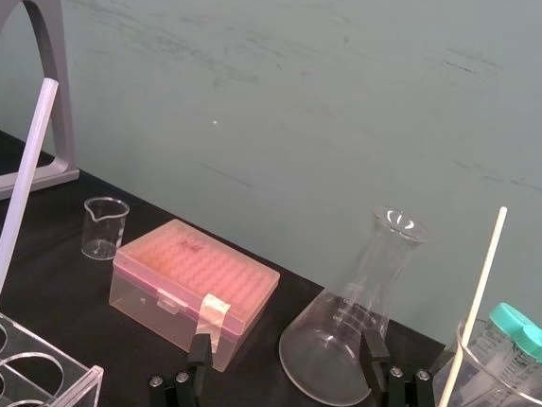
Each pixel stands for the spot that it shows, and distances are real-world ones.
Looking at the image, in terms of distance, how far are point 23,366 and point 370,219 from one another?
0.55m

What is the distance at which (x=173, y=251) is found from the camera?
31.2 cm

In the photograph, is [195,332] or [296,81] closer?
[195,332]

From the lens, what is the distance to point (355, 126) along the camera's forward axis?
0.62 m

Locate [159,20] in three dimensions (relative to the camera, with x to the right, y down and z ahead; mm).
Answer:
(-201, -329, 670)

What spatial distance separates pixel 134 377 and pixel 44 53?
318mm

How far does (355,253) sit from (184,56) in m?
0.47

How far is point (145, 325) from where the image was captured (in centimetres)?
29.5

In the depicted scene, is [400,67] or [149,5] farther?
[149,5]

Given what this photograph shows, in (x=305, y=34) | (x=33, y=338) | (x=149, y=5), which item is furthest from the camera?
(x=149, y=5)

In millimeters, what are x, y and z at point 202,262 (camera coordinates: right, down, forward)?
(-57, 50, 311)

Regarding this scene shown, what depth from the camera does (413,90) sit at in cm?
57.9

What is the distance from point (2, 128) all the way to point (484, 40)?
0.98 meters

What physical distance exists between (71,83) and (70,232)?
1.737 ft

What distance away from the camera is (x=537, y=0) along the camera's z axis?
1.657 feet

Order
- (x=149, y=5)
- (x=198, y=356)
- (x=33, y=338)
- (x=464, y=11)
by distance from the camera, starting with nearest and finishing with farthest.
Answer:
1. (x=198, y=356)
2. (x=33, y=338)
3. (x=464, y=11)
4. (x=149, y=5)

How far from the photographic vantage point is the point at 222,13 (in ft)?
2.08

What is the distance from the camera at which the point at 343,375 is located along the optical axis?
299mm

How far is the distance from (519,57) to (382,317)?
0.46 meters

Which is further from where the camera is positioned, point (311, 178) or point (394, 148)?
point (311, 178)

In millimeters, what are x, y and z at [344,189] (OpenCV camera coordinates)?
(130, -24, 659)

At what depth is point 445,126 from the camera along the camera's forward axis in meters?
0.58

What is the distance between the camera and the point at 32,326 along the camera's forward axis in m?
0.26
